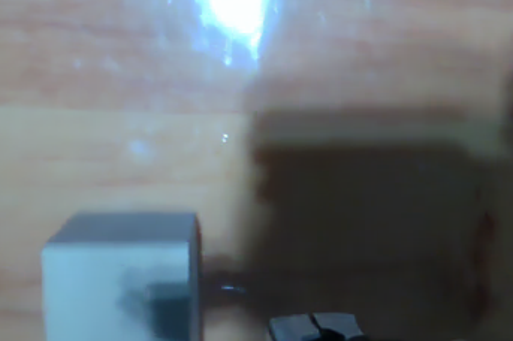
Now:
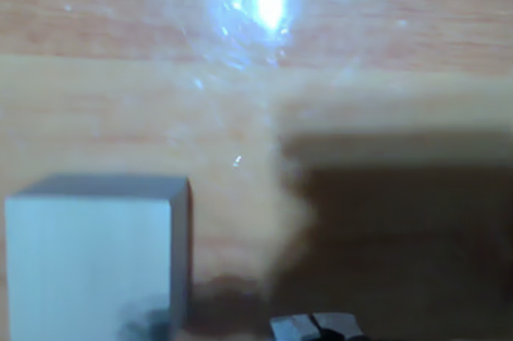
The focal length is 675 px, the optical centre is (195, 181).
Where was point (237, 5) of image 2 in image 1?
[232, 59]
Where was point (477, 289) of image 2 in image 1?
[451, 303]
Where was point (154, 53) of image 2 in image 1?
[159, 103]
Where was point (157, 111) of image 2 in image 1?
[163, 154]
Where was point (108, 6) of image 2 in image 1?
[116, 63]
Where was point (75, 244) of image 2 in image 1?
[101, 283]
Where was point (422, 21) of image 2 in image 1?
[395, 71]
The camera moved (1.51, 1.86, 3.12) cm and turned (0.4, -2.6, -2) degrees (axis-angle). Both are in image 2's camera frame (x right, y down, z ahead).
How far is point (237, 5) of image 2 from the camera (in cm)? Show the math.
In image 1: (232, 59)
Lens distortion: small
Corrected for the turn = (232, 59) rotated by (-0.4, 2.6, 2) degrees = (267, 65)
Disparity in y = 65 - 5 = 60 px
Pixels from centre = 65 - 181 = -116 px
Depth = (focal length × move down - pixels from centre × move ahead) / disparity = (675 × 1.86 - (-116) × 3.12) / 60 = (1255.5 - (-361.92)) / 60 = 1617.42 / 60 = 27.0 cm
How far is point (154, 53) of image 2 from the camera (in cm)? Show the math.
In image 1: (159, 103)
Lens distortion: small
Corrected for the turn = (159, 103) rotated by (-0.4, 2.6, 2) degrees = (192, 107)
Disparity in y = 107 - 53 = 54 px
Pixels from centre = 107 - 181 = -74 px
Depth = (focal length × move down - pixels from centre × move ahead) / disparity = (675 × 1.86 - (-74) × 3.12) / 54 = (1255.5 - (-230.88)) / 54 = 1486.38 / 54 = 27.5 cm
